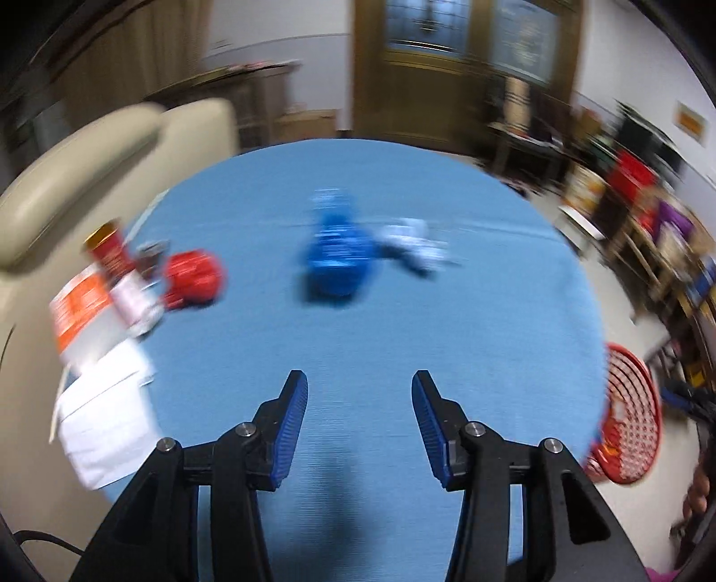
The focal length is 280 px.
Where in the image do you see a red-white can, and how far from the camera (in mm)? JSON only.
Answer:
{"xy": [121, 278], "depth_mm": 284}

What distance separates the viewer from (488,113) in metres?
1.824

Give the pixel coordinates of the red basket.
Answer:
(633, 421)

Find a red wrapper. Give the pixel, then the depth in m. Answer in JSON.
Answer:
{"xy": [193, 280], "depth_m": 0.256}

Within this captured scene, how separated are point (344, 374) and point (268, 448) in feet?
0.547

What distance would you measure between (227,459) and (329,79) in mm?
2646

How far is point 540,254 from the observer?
1.160ft

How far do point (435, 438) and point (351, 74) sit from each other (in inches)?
103.00

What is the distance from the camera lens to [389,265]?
0.323m

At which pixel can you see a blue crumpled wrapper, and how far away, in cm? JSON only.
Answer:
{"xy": [338, 258], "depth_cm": 25.3}

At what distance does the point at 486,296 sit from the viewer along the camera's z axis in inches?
11.65

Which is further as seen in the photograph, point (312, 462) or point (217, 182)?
point (217, 182)

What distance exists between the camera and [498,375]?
233 mm

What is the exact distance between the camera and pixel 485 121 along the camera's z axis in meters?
1.957

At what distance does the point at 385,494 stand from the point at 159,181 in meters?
0.711

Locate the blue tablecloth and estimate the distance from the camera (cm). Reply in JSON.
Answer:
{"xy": [470, 323], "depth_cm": 27.1}

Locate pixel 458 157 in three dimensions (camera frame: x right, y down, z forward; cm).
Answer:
(94.8, -140.9, 219.2)

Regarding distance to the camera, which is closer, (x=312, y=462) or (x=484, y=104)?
(x=312, y=462)

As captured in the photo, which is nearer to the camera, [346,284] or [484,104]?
[346,284]

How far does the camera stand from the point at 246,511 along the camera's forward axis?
0.046 meters

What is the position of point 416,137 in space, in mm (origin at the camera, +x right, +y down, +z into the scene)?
(564, -1611, 2210)

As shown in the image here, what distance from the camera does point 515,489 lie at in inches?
6.46

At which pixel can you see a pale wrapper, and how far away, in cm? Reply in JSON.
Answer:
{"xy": [414, 246], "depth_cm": 30.7}
